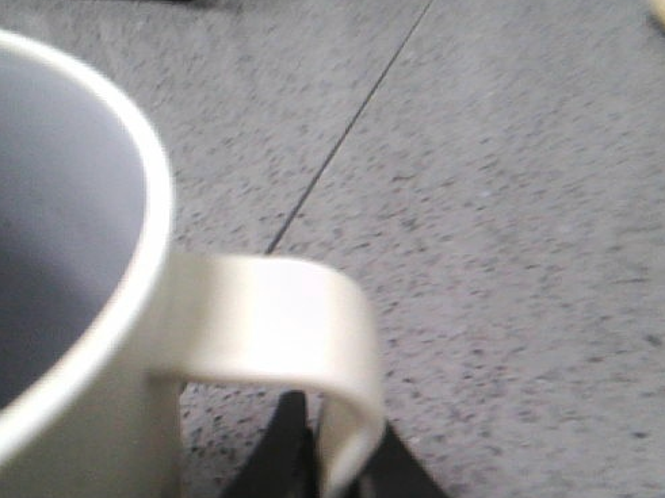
Question: Could you estimate how far the surface at <27, 213> is from the camera, in cm?
Answer: 10.9 centimeters

Question: If I'm looking through this camera, how far away is the surface at <482, 195>, in cm?
Answer: 24.6 centimeters

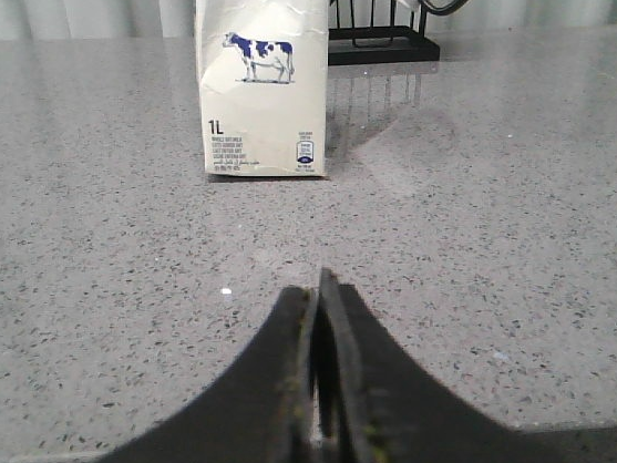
Question: Could you estimate how far the surface at <63, 240> is from the camera, in cm?
Answer: 27.6 centimeters

Question: If I'm looking through this camera, how far away is the surface at <184, 265>, in cm?
Answer: 25.5 centimeters

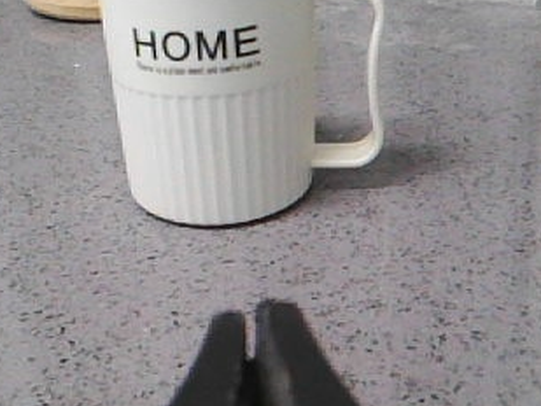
Question: Could you estimate how far the surface at <27, 39> is from the camera, in cm?
Answer: 55.2 centimeters

Question: If I'm looking through this camera, how far away is the surface at <349, 133>, in cm?
Answer: 39.8 centimeters

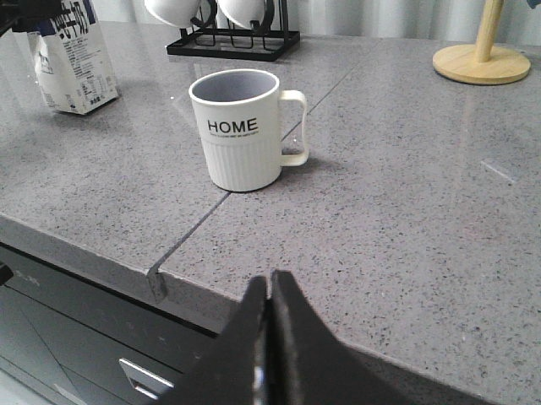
Question: Could you estimate how far the surface at <243, 35> is from the camera, in cm?
Answer: 81.7 centimeters

Question: If I'm looking through this camera, how far away is the surface at <273, 336>, in cm?
Answer: 9.5 centimeters

